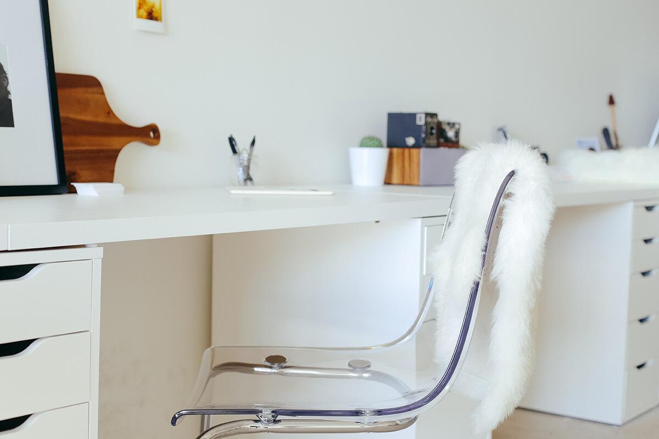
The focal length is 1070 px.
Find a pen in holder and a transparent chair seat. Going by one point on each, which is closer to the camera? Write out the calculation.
Pen in holder: at (243, 161), depth: about 262.7 cm
Transparent chair seat: at (328, 372), depth: about 209.5 cm
Depths: 209.5 < 262.7
Closer: transparent chair seat
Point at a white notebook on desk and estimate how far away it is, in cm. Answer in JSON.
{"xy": [275, 190], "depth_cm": 239.6}
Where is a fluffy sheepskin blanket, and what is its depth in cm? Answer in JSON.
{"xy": [502, 276], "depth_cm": 187.9}
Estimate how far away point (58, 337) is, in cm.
175.8
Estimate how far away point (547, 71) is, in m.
3.939
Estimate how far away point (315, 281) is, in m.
2.501
